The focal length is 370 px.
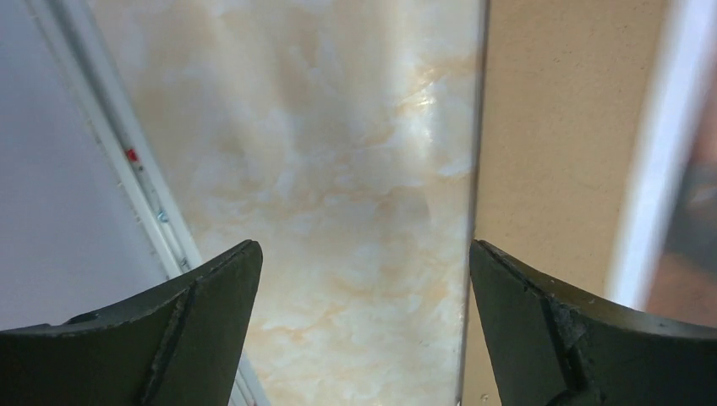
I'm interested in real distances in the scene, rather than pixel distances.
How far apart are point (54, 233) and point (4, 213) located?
0.02 m

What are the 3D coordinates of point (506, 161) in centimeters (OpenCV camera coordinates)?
(6.4, -1.9, 16.3)

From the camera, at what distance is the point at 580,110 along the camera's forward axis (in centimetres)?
15.4

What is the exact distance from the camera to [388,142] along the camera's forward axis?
6.39 inches

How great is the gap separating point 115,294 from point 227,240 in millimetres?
77

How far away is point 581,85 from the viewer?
150 mm

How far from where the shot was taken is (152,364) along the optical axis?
0.242 feet

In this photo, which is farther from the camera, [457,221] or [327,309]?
[327,309]

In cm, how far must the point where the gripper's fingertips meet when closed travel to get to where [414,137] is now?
5.4

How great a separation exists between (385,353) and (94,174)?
19.3cm

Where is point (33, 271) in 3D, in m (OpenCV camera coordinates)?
(-0.150, 0.031, 0.163)

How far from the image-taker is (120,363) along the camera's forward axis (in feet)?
0.21

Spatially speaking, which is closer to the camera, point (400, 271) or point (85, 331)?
point (85, 331)

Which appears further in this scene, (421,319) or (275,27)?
(421,319)

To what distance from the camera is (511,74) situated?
0.15 meters

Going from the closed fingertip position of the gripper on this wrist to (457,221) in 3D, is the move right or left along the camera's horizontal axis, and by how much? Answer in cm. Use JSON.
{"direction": "right", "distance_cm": 4.4}

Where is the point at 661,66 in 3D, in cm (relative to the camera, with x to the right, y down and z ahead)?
(12.0, -5.5, 14.6)

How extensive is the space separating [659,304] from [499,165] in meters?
0.12

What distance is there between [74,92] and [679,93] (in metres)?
0.29

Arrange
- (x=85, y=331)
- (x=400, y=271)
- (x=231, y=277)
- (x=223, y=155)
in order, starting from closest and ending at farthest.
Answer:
(x=85, y=331)
(x=231, y=277)
(x=223, y=155)
(x=400, y=271)

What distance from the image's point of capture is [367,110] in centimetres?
15.7

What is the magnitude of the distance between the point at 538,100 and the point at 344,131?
0.273 feet

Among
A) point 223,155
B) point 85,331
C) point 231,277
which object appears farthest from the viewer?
point 223,155

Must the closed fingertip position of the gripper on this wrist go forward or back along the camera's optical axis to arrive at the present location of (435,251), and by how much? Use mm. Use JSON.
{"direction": "forward", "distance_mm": 33}

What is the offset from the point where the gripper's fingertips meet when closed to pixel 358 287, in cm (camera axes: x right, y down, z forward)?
(-0.3, 2.5, 4.3)

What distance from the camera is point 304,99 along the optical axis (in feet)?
0.51

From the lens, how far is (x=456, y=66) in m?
0.15
